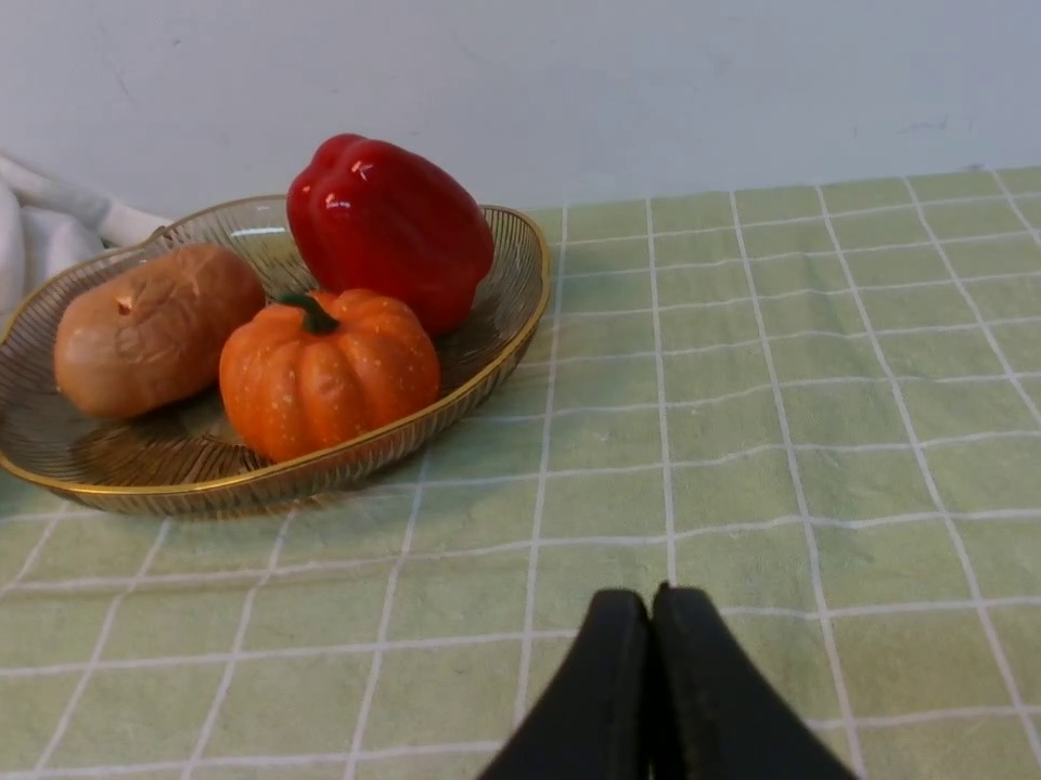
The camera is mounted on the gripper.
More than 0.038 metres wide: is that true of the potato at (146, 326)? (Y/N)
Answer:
Y.
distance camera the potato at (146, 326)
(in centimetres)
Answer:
39.1
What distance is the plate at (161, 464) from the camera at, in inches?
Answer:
15.5
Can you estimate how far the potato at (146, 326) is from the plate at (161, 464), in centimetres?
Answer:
5.5
